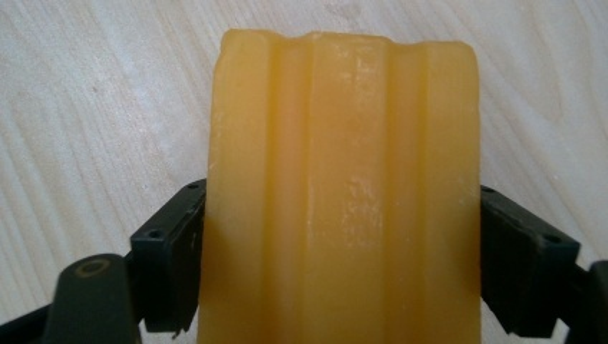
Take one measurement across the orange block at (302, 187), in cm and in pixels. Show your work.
Actual span: about 6.7 cm
Edge pixels: (208, 187), (478, 187)
Apparent span = 478 - 208 = 270 px
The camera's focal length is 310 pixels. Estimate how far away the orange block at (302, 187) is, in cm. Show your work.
Distance = focal length * actual span / apparent span = 310 * 6.7 / 270 = 7.7 cm
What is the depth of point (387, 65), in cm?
7.8
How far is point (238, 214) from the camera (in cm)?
7.6
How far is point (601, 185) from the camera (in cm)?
11.7
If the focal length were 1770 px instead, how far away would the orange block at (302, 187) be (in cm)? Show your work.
Distance = focal length * actual span / apparent span = 1770 * 6.7 / 270 = 43.9 cm
